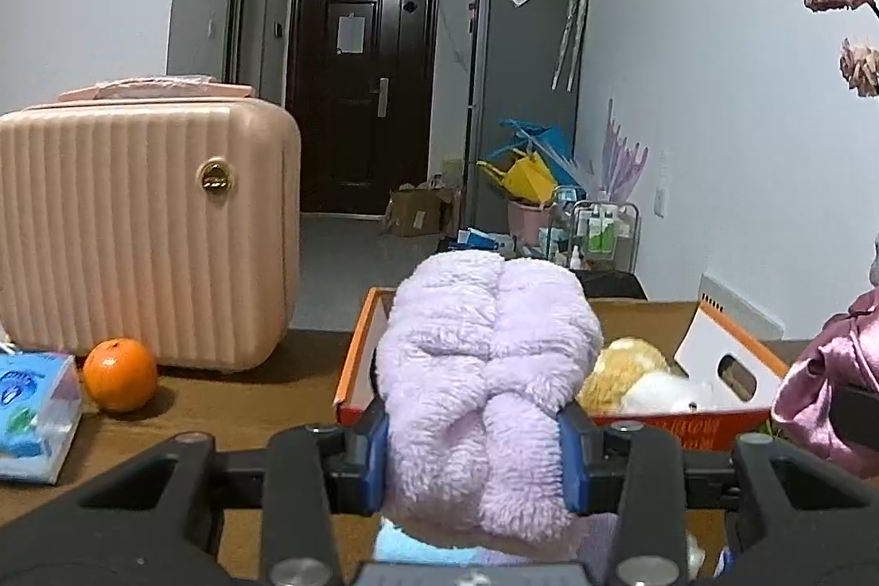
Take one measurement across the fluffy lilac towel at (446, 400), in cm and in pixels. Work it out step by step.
Actual size: about 4.1 cm
Endpoints: (381, 395), (559, 409)
Size in the image = sqrt((559 - 381)^2 + (409 - 395)^2) = 179 px
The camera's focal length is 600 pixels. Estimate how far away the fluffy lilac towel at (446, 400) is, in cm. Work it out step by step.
Depth = focal length * actual size / size in the image = 600 * 4.1 / 179 = 13.7 cm
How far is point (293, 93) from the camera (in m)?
4.522
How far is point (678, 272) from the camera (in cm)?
174.0
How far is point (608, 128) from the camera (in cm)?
248.3
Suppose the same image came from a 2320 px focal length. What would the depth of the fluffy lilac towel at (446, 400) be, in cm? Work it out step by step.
Depth = focal length * actual size / size in the image = 2320 * 4.1 / 179 = 53.1 cm
